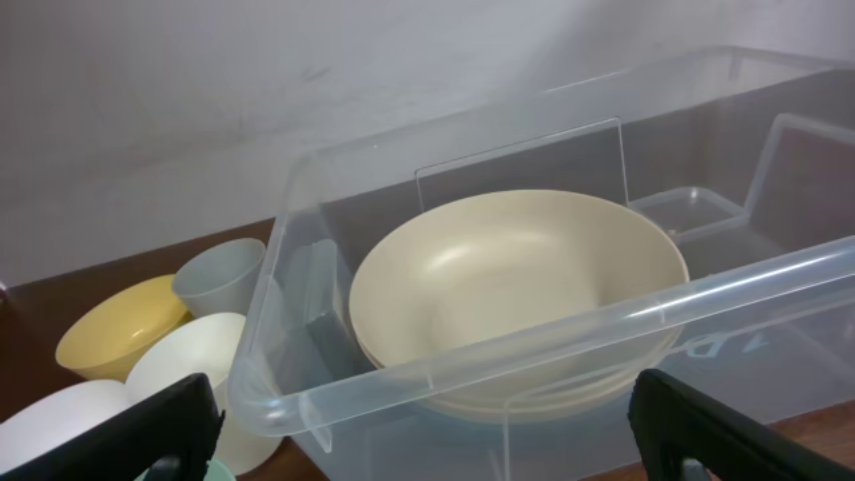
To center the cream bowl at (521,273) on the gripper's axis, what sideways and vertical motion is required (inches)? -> 2.8 inches to the right and 3.9 inches down
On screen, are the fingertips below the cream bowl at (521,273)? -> yes
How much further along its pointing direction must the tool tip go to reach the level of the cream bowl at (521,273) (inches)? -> roughly 8.7 inches
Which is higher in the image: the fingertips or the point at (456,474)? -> the fingertips
